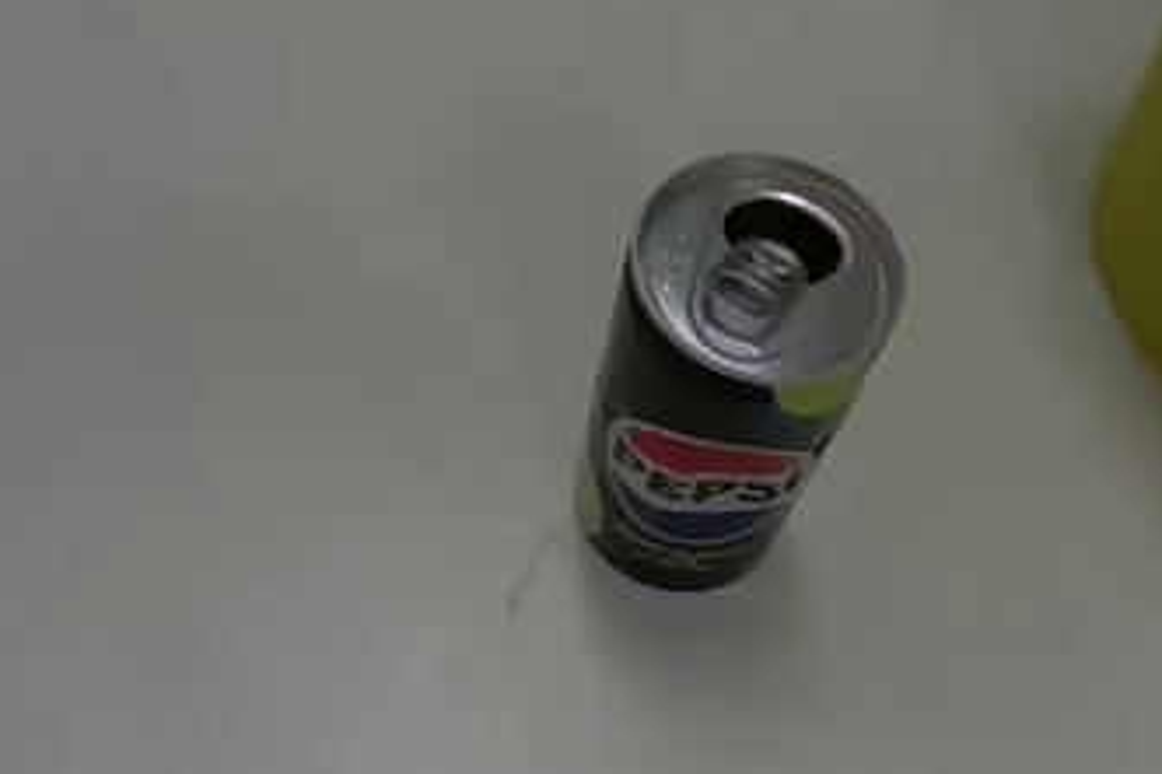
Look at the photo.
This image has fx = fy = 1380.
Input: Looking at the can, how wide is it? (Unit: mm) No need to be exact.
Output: 48 mm
